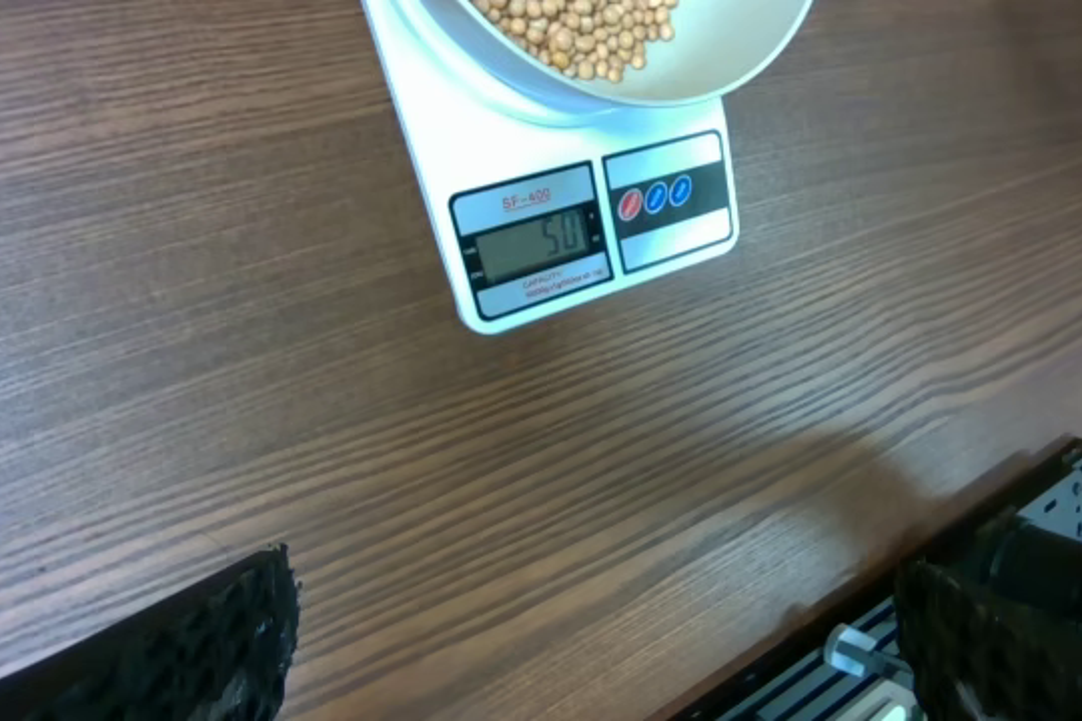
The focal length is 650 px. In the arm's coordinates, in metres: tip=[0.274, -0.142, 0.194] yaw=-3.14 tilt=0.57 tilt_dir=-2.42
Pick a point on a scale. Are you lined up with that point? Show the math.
Scale: at (582, 191)
Spot straight below the gripper: (400, 397)
Error right in the picture ≈ 0.075 m
Error up in the picture ≈ 0.092 m
Picture right, in the arm's axes = (cos(yaw), sin(yaw)) = (cos(-3.14), sin(-3.14)) = (-1.000, -0.002)
Picture up, in the arm's axes = (-sin(yaw), cos(yaw)) = (0.002, -1.000)
Move = error right · picture right + error up · picture up = 0.075 · (-1.000, -0.002) + 0.092 · (0.002, -1.000) = (-0.075, -0.092) m
New position = tip + move = (0.274, -0.142) + (-0.075, -0.092) = (0.199, -0.234) m
Length of the move = √((-0.075)² + (-0.092)²) = 0.119 m
Lined up (within 0.02 m)? 0.119 ≥ 0.02, so no
